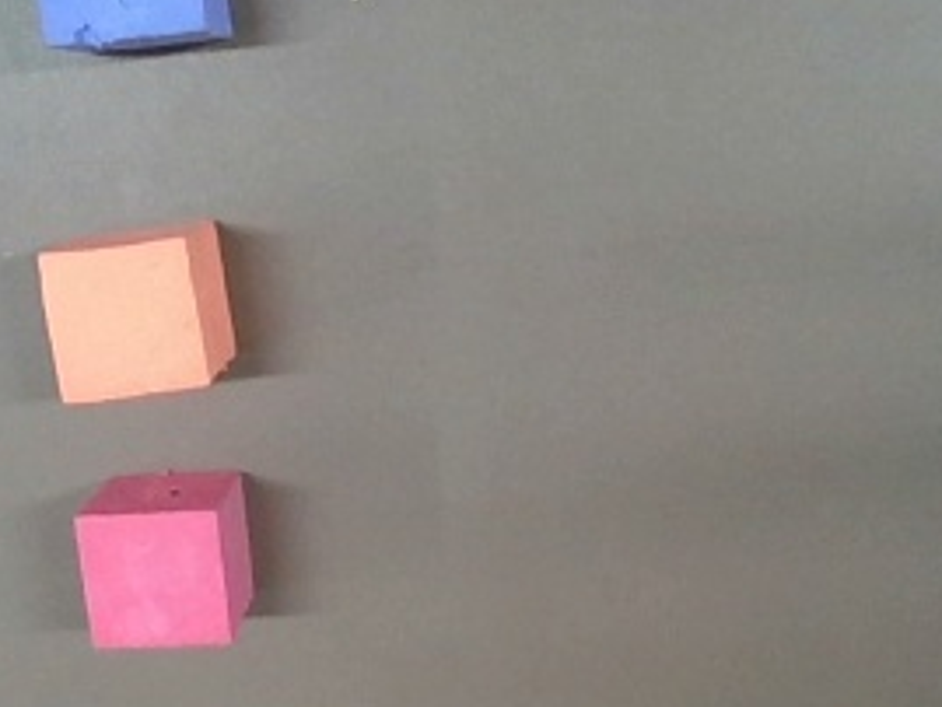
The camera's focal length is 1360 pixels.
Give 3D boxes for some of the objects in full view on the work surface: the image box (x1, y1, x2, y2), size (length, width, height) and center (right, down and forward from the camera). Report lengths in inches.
1. pink cube: [74, 472, 252, 648]; [2.6, 2.5, 2.3]; [-5.0, 3.2, 22.7] in

